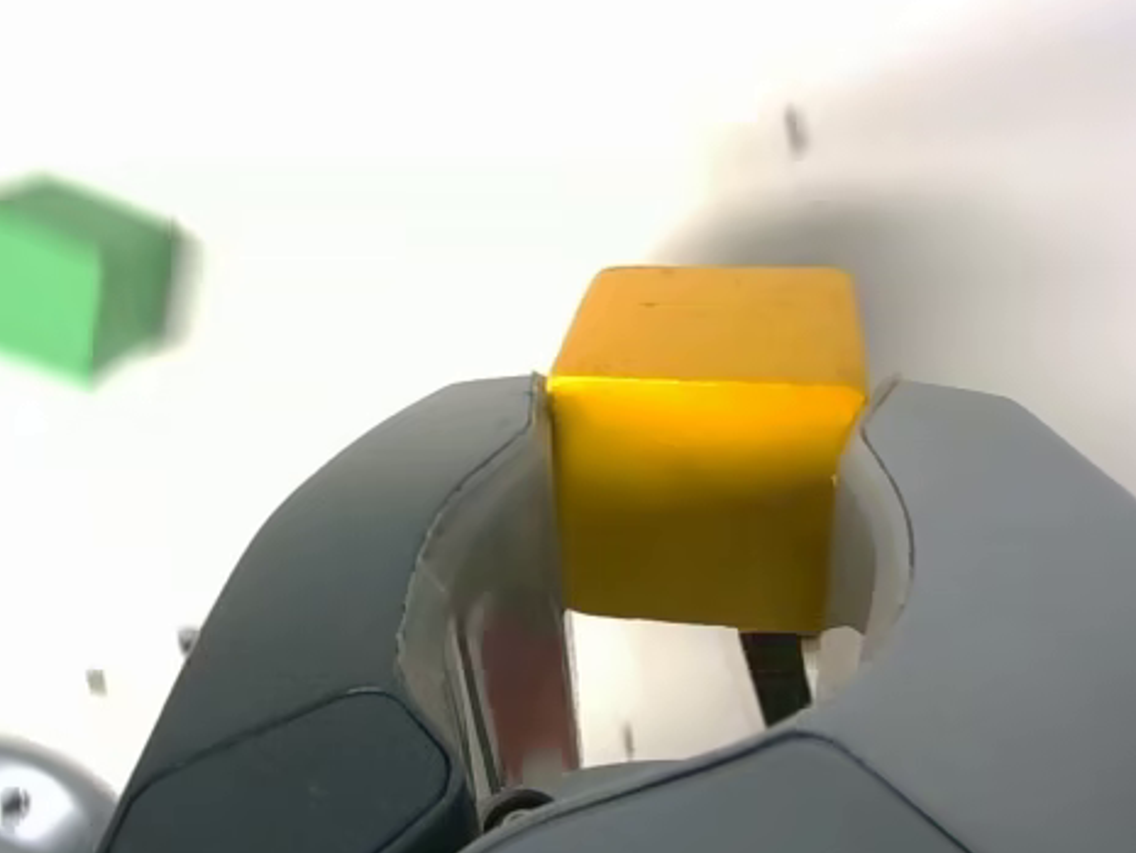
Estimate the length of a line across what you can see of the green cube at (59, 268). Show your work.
Physical span ≈ 4.8 cm
Endpoints: (28, 358), (86, 194)
Span in the image = sqrt((86 - 28)^2 + (358 - 194)^2) = 174 px
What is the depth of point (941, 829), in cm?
5.7
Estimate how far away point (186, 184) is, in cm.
26.4
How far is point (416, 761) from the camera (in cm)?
7.0
